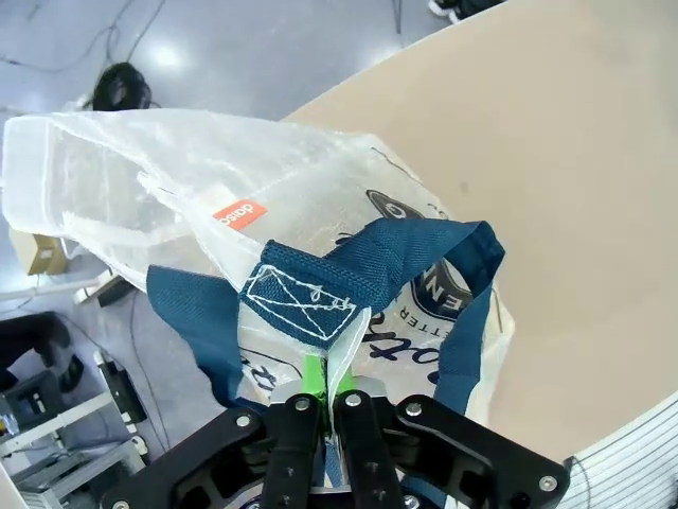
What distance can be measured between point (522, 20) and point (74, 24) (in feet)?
8.213

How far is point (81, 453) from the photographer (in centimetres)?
176.0

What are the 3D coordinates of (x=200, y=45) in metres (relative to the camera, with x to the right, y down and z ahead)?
(-0.625, -0.974, 1.479)

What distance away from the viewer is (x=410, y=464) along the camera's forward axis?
0.335ft

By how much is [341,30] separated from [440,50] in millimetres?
1123

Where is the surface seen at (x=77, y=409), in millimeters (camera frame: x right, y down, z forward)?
(-1321, 764, 1522)

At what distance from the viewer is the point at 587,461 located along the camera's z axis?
52.7 cm

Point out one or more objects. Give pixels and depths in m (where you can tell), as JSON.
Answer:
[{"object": "bag", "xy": [213, 191]}, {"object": "stitched blue strap", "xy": [350, 280], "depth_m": 0.115}]

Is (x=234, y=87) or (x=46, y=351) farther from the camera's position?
(x=46, y=351)

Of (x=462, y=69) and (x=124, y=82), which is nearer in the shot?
(x=462, y=69)

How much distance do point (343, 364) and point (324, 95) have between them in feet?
1.379

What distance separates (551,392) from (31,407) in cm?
296.3

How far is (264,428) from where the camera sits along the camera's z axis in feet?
0.328

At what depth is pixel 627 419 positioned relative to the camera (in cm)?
39.5

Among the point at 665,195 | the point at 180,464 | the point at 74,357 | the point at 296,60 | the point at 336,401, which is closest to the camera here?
the point at 180,464

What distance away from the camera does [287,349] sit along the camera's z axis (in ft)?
0.435

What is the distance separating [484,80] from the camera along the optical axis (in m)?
0.413

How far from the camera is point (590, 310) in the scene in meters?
0.404
